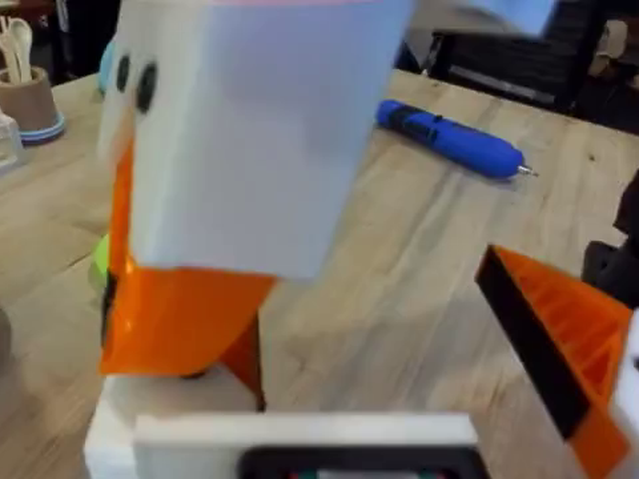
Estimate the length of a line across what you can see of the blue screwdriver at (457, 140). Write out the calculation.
Physical span ≈ 4.3 cm
Opposite edges: (451, 158), (464, 125)
Span in pixels = √((464 − 451)² + (158 − 125)²) = 35 px
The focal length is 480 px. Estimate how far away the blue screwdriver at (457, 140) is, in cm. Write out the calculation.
Distance = focal length × physical span ÷ span in pixels = 480 × 4.3 ÷ 35 = 59.0 cm
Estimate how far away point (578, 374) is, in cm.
9.3
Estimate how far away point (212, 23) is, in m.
0.073
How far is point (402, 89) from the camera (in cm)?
82.0
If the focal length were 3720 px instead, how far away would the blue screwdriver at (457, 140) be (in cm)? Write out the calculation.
Distance = focal length × physical span ÷ span in pixels = 3720 × 4.3 ÷ 35 = 457.0 cm
